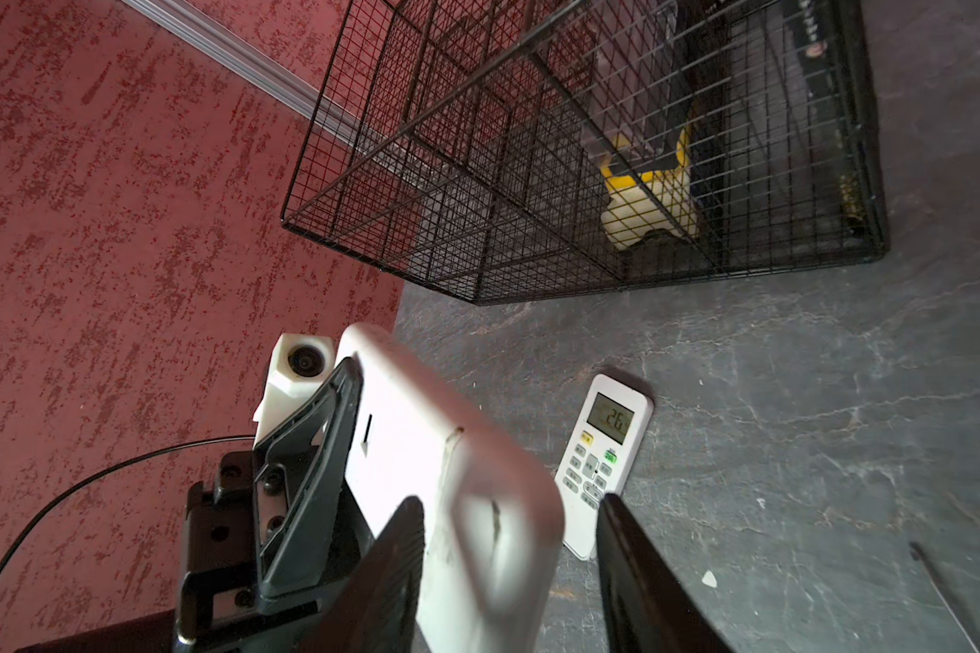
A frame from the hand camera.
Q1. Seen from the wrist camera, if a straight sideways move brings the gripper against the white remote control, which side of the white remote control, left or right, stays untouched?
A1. Right.

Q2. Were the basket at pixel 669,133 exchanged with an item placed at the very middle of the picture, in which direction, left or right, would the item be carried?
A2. Right.

